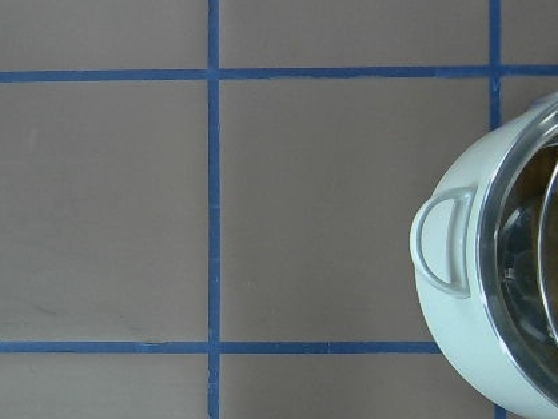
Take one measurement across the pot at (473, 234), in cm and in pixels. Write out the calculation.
Real span ≈ 21.0 cm
Edges: (510, 122), (510, 410)
Span in pixels = 410 − 122 = 288 px
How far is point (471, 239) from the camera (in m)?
0.405
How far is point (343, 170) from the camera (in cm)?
53.3
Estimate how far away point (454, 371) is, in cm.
51.9
